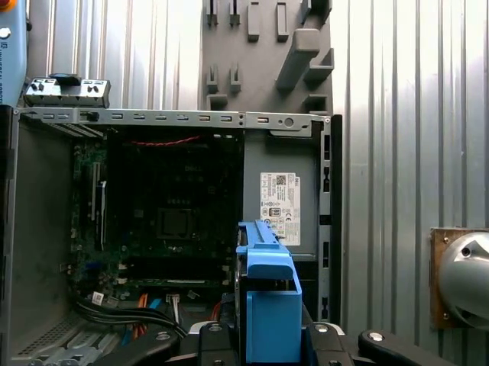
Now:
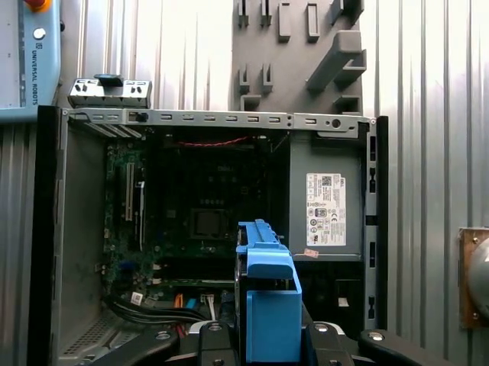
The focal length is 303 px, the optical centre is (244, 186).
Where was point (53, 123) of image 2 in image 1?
[2, 122]
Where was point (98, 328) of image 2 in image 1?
[60, 328]
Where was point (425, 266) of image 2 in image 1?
[396, 266]
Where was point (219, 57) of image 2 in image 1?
[188, 56]
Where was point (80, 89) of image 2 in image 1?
[37, 88]
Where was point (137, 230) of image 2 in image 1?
[98, 230]
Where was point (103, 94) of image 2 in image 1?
[60, 93]
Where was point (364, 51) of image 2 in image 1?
[332, 50]
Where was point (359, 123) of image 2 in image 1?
[312, 122]
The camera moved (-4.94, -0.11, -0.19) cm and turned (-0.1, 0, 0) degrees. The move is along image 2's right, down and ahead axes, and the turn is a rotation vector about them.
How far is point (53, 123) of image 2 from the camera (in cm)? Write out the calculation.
In image 1: (2, 122)
Lens distortion: small
With the camera's turn undone = (2, 122) rotated by (0.1, 0, 0) degrees = (2, 121)
Disparity in x = 2 - 53 = -51 px
Pixels from centre = 2 - 244 = -242 px
Depth = (focal length * move right - pixels from centre * move ahead) / disparity = (303 * (-4.94) - (-242) * (-0.19)) / (-51) = (-1496.82 - 45.98) / (-51) = -1542.8 / (-51) = 30.3 cm
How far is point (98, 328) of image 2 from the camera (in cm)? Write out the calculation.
In image 1: (60, 328)
Lens distortion: small
With the camera's turn undone = (60, 328) rotated by (0.1, 0, 0) degrees = (60, 327)
Disparity in x = 60 - 98 = -38 px
Pixels from centre = 60 - 244 = -184 px
Depth = (focal length * move right - pixels from centre * move ahead) / disparity = (303 * (-4.94) - (-184) * (-0.19)) / (-38) = (-1496.82 - 34.96) / (-38) = -1531.78 / (-38) = 40.3 cm
